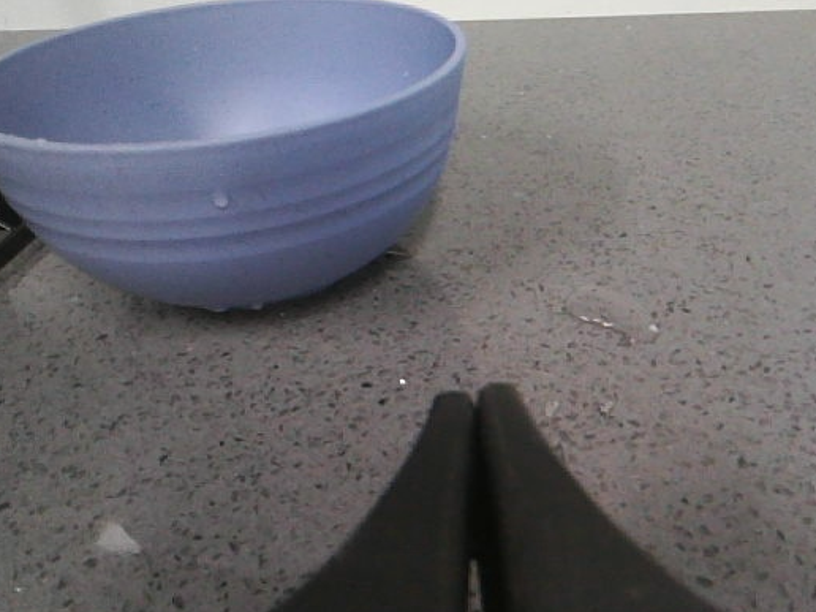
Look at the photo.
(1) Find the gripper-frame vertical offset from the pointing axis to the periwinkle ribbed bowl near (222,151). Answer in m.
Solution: Go 0.03 m up.
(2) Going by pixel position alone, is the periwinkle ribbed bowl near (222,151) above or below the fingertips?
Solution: The periwinkle ribbed bowl near (222,151) appears above the fingertips in the picture.
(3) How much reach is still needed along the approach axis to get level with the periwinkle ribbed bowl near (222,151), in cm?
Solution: Around 8 cm forward.
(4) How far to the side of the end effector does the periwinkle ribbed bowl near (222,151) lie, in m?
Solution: Around 0.06 m left.
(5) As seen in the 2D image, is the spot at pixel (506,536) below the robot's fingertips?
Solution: Yes.
